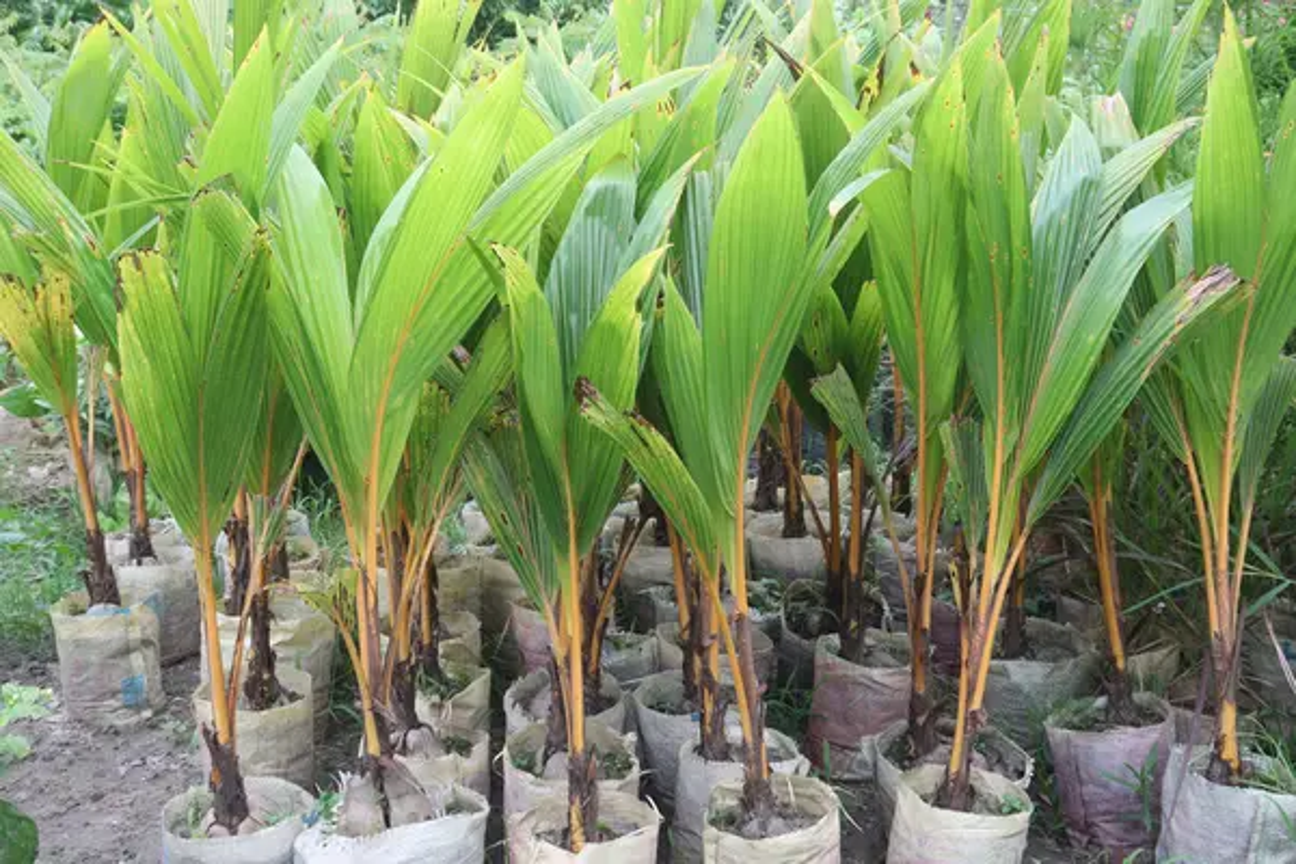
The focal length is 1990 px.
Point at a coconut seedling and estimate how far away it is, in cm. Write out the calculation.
Location: (407, 327)
Edge pixels: (348, 819), (510, 68)
Size in the image = √((510 − 348)² + (819 − 68)²) = 768 px
Physical size ≈ 106.7 cm
Distance = focal length × physical size ÷ size in the image = 1990 × 106.7 ÷ 768 = 276.5 cm
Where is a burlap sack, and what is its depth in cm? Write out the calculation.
Location: (1111, 778)
Edge pixels: (1094, 845), (1137, 694)
Size in the image = √((1137 − 1094)² + (845 − 694)²) = 157 px
Physical size ≈ 26.6 cm
Distance = focal length × physical size ÷ size in the image = 1990 × 26.6 ÷ 157 = 337.2 cm
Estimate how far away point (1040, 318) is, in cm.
289.5
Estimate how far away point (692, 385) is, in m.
2.829
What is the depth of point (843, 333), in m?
3.287
